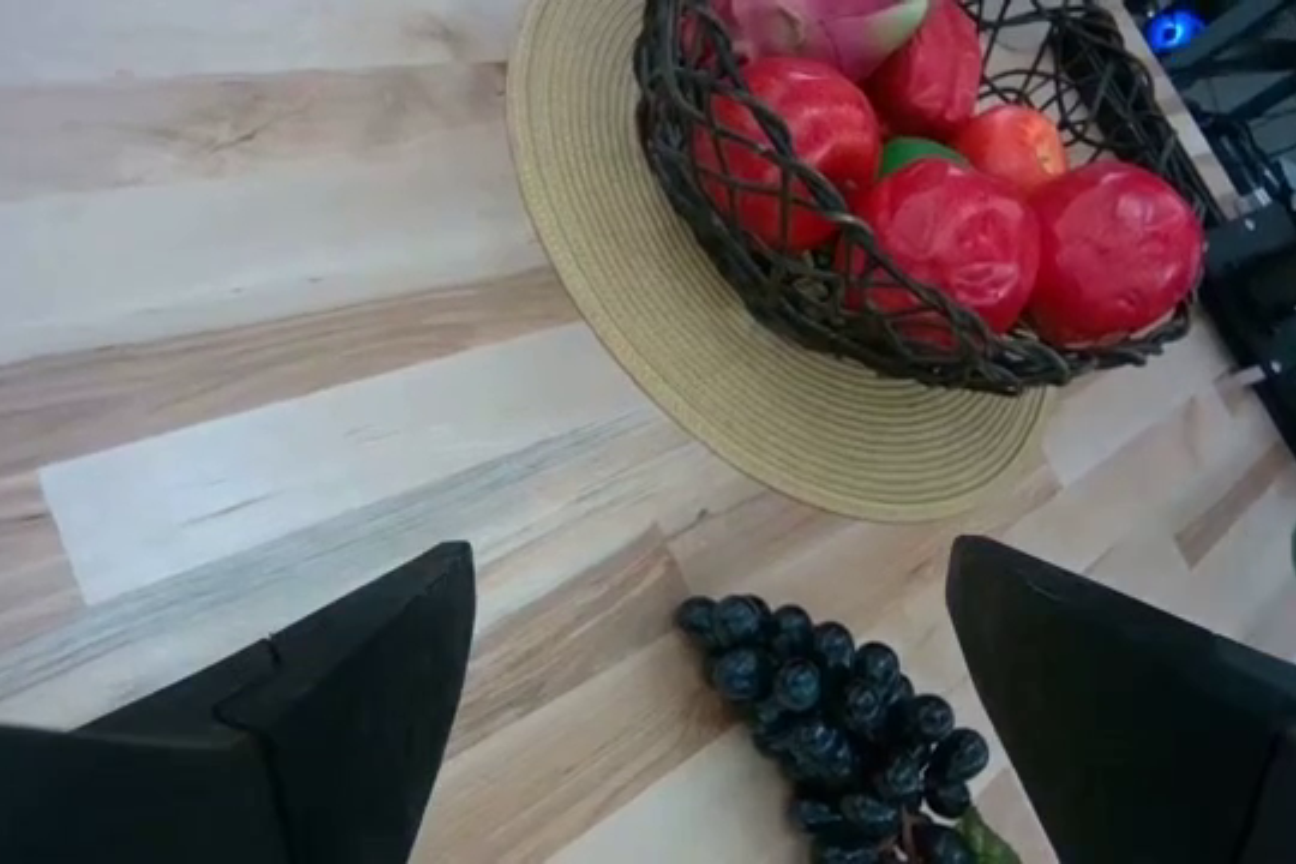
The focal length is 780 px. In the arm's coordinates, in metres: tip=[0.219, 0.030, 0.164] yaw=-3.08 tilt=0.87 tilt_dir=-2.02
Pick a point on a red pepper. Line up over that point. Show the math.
Red pepper: at (802, 87)
Spot straight below the gripper: (400, 677)
Offset right in the picture ≈ 0.114 m
Offset up in the picture ≈ 0.230 m
Picture right, in the arm's axes = (cos(yaw), sin(yaw)) = (cos(-3.08), sin(-3.08)) = (-0.998, -0.062)
Picture up, in the arm's axes = (-sin(yaw), cos(yaw)) = (0.062, -0.998)
Move = offset right * picture right + offset up * picture up = 0.114 * (-0.998, -0.062) + 0.230 * (0.062, -0.998) = (-0.100, -0.237) m
Goal = tip + move = (0.219, 0.030) + (-0.100, -0.237) = (0.119, -0.207) m
Distance to move = sqrt((-0.100)^2 + (-0.237)^2) = 0.257 m
Already lined up (within 0.02 m)? 0.257 >= 0.02, so no
